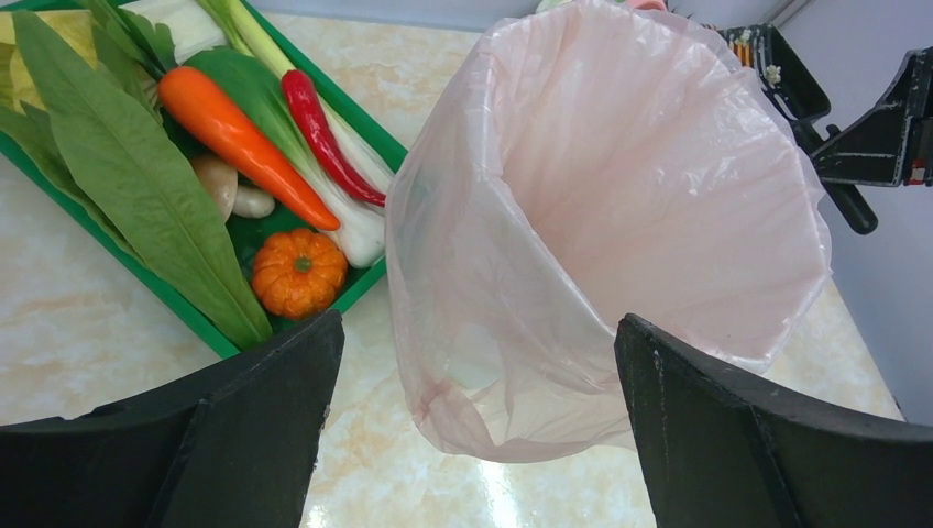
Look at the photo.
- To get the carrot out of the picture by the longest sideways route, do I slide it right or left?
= right
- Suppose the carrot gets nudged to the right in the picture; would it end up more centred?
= yes
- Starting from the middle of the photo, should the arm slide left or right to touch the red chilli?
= left
